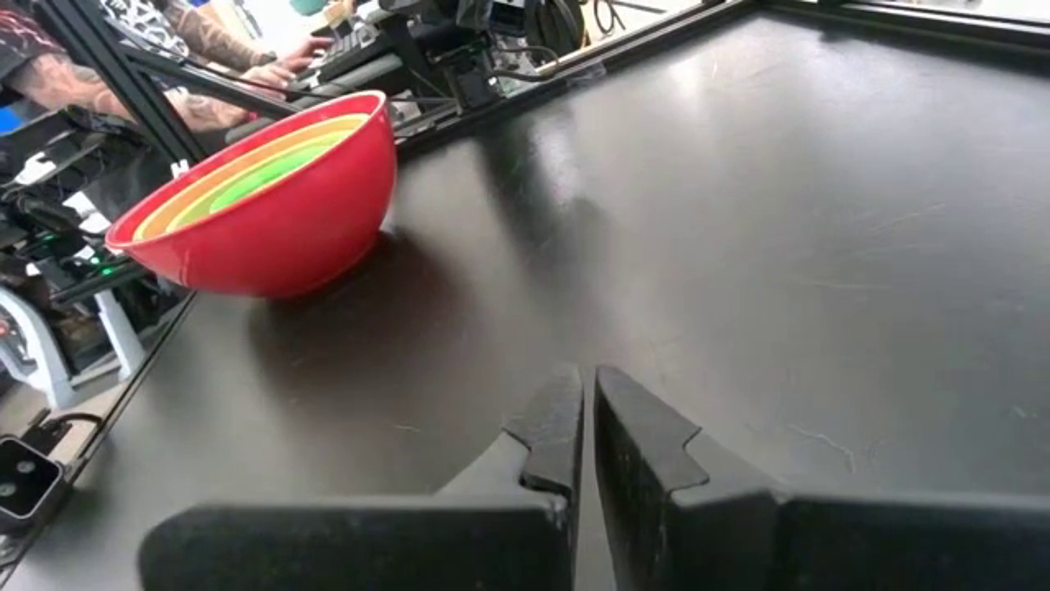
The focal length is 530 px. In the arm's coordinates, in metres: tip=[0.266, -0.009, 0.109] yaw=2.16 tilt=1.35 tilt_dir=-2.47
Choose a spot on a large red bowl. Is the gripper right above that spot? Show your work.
Large red bowl: pixel (271, 204)
Where the gripper would land: below the image
Offset right in the image: about -0.204 m
Offset up in the image: about 0.265 m
Image right, in the arm's axes = (cos(yaw), sin(yaw)) = (cos(2.16), sin(2.16)) = (-0.556, 0.831)
Image up, in the arm's axes = (-sin(yaw), cos(yaw)) = (-0.831, -0.556)
Move = offset right * image right + offset up * image up = -0.204 * (-0.556, 0.831) + 0.265 * (-0.831, -0.556) = (-0.107, -0.317) m
Goal = tip + move = (0.266, -0.009) + (-0.107, -0.317) = (0.159, -0.326) m
Distance to move = sqrt((-0.107)^2 + (-0.317)^2) = 0.335 m
Lined up (within 0.02 m)? 0.335 >= 0.02, so no
